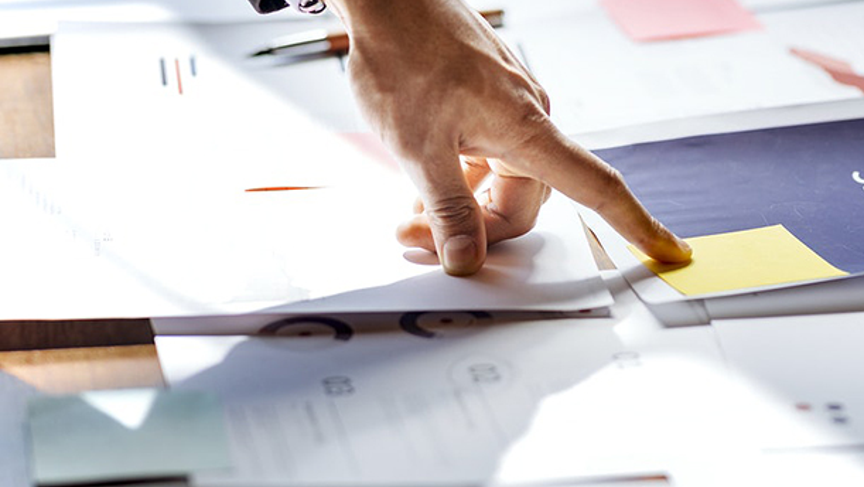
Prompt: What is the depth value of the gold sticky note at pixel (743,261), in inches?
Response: 35.6 in

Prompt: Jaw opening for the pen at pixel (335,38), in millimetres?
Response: 11 mm

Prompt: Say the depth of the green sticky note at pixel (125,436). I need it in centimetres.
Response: 77.2 cm

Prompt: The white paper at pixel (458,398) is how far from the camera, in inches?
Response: 31.9 in

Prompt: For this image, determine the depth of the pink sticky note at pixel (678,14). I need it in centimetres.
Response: 118.8 cm

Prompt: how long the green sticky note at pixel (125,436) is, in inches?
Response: 2.9 in

